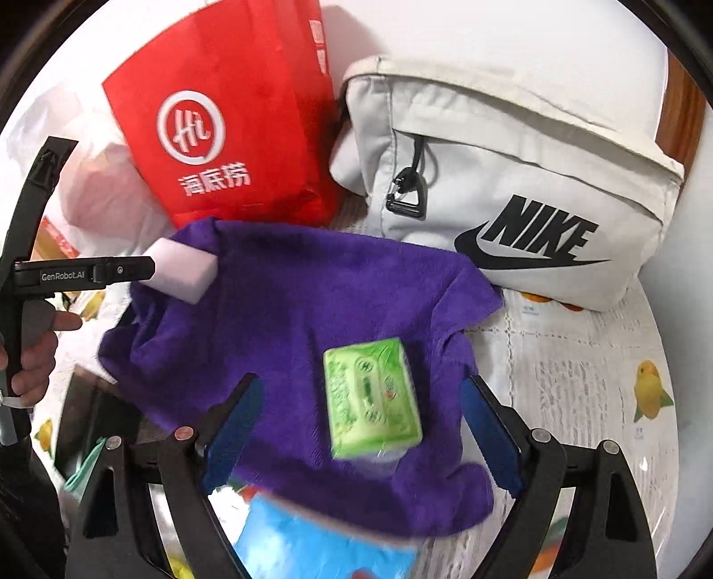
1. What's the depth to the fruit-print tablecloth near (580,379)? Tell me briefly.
0.166 m from the camera.
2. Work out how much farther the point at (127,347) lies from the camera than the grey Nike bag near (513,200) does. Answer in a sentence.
That's about 0.054 m.
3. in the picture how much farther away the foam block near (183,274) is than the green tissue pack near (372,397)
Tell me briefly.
Looks like 0.076 m.
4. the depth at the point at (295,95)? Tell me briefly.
Estimated at 0.181 m.
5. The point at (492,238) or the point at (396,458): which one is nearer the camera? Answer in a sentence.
That's the point at (396,458).
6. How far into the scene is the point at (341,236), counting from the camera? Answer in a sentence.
That's 0.246 m.
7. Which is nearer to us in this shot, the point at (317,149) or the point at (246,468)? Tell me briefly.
Closer: the point at (246,468)
